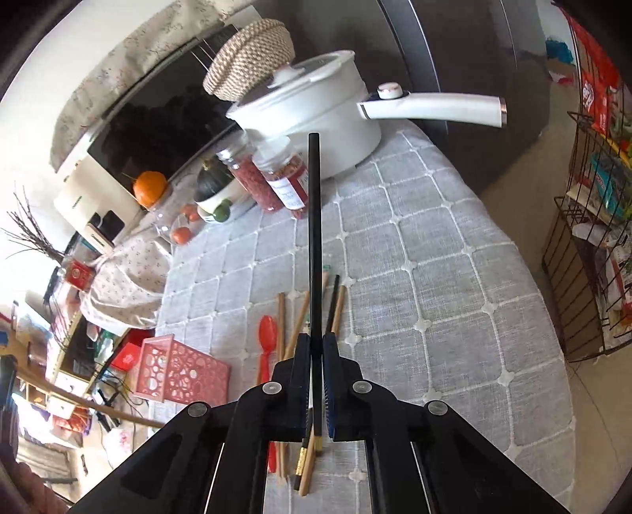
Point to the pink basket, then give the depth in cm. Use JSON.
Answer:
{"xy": [180, 375], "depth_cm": 21.9}

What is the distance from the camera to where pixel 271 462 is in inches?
7.97

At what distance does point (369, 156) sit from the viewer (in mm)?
375

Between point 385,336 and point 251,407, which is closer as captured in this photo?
point 251,407

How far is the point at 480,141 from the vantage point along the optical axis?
428mm

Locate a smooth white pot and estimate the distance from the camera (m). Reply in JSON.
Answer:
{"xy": [316, 115], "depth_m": 0.280}

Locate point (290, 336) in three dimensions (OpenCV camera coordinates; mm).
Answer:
(-33, 69, 282)

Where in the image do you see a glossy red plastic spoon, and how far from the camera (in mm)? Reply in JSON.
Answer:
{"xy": [268, 336], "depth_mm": 288}

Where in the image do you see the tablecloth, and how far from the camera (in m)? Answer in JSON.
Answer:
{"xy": [434, 257], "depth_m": 0.247}

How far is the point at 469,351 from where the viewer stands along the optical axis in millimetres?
185

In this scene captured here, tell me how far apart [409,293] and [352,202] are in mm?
168

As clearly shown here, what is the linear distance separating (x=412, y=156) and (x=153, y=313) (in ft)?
2.770

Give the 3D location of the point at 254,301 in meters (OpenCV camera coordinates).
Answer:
(-0.088, 0.033, 0.333)

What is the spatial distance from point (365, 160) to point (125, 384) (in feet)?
4.614

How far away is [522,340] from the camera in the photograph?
0.161m

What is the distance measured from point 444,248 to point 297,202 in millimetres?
210

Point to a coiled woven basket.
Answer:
(248, 59)

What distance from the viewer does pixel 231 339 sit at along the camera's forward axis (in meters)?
0.318

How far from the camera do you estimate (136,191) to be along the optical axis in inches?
15.16

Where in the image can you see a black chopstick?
(315, 221)

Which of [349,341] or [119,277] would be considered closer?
[349,341]

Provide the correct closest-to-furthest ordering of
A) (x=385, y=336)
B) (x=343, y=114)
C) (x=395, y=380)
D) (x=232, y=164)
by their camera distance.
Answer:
1. (x=395, y=380)
2. (x=385, y=336)
3. (x=343, y=114)
4. (x=232, y=164)

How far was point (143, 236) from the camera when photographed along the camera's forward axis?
54.4 cm
